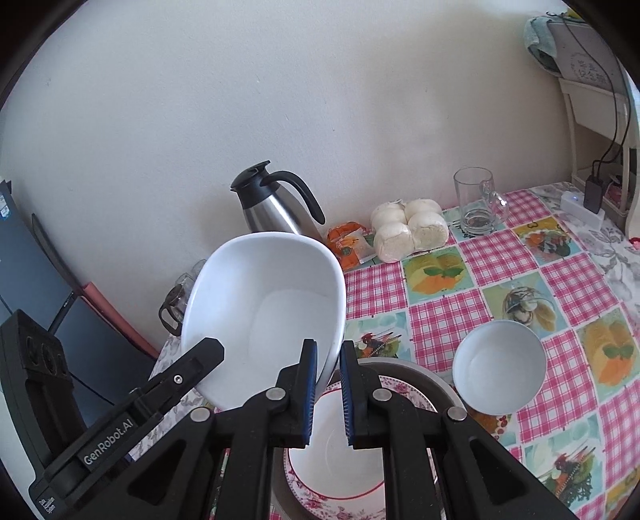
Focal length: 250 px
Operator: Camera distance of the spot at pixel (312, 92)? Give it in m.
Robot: 0.407 meters
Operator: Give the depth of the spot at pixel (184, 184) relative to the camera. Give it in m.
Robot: 0.583 meters
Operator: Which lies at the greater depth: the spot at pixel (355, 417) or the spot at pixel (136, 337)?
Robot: the spot at pixel (136, 337)
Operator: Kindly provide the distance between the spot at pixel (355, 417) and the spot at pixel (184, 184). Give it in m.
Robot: 0.734 meters
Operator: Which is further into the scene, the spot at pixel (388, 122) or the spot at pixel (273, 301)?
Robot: the spot at pixel (388, 122)
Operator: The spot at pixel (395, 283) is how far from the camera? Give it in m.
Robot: 0.429 meters
